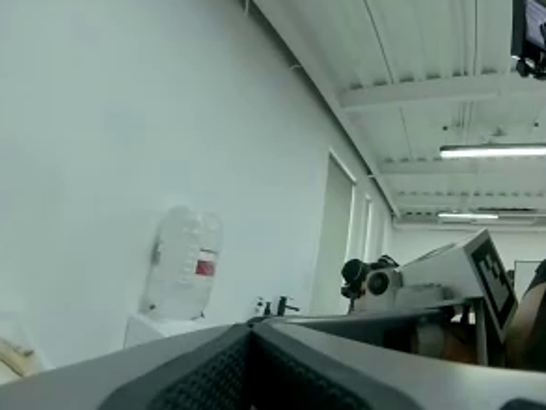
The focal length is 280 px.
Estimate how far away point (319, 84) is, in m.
2.382
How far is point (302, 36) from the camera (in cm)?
205.2
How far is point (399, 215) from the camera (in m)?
4.235
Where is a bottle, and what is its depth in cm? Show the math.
Position in the image: (181, 278)
Edges: (154, 258), (214, 271)
Size in the image = √((214 - 154)² + (271 - 258)²) = 61 px
Actual size ≈ 24.8 cm
Depth = focal length · actual size / size in the image = 280 · 24.8 / 61 = 113.8 cm
